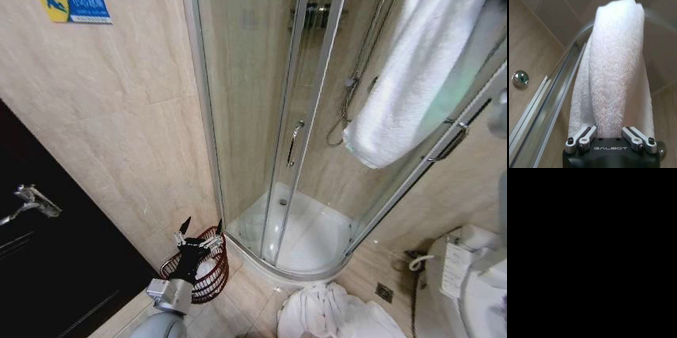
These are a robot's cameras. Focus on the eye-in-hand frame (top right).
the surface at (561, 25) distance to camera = 108 centimeters
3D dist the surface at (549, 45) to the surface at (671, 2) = 97 centimeters
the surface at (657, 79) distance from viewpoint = 110 centimeters
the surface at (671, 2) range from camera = 78 centimeters
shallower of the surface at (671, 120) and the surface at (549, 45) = the surface at (671, 120)
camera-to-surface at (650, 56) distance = 101 centimeters
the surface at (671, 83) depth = 108 centimeters
